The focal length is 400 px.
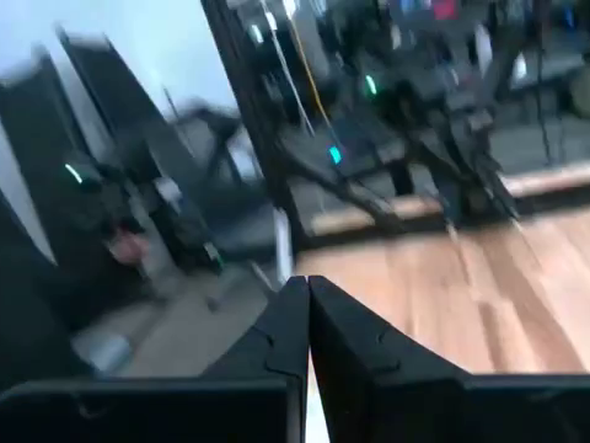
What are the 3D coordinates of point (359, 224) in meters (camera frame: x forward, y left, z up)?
(0.860, -0.134, -0.007)

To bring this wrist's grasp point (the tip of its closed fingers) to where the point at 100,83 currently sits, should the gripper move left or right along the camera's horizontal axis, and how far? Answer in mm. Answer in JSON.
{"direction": "left", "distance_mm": 716}

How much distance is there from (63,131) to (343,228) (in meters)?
0.98

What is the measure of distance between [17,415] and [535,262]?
71.5 centimetres

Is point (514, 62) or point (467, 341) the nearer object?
point (467, 341)

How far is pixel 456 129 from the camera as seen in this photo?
63.2 cm

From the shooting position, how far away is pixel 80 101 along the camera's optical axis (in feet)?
4.46

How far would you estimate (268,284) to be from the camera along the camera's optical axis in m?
0.80

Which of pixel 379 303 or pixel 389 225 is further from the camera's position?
pixel 389 225

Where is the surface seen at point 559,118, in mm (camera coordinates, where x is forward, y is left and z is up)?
(2857, -1814, 705)

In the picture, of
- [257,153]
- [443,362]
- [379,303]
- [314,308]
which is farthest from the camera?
[257,153]

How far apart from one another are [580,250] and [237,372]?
0.72 m

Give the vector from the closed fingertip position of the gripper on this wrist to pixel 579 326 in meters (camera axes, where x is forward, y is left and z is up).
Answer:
(0.390, -0.337, -0.107)

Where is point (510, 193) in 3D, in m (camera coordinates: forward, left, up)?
(0.761, -0.395, 0.051)

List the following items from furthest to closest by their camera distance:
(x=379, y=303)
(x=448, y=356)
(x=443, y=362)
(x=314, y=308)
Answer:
(x=379, y=303), (x=448, y=356), (x=314, y=308), (x=443, y=362)

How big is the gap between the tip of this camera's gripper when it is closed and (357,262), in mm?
683

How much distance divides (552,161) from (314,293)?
2.73 meters

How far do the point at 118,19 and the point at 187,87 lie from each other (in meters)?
0.45

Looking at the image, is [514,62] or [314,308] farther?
[514,62]

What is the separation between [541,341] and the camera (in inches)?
19.41

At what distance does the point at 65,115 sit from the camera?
1.27 metres

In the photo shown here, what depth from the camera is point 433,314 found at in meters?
0.59

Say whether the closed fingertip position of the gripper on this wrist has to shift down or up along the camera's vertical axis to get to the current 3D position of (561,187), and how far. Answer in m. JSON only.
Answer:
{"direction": "up", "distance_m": 0.082}

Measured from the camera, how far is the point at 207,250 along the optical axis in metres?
0.94

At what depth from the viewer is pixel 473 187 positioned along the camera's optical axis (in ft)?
2.43

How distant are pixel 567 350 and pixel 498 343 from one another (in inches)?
2.74

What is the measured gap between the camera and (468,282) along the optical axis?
0.63 m
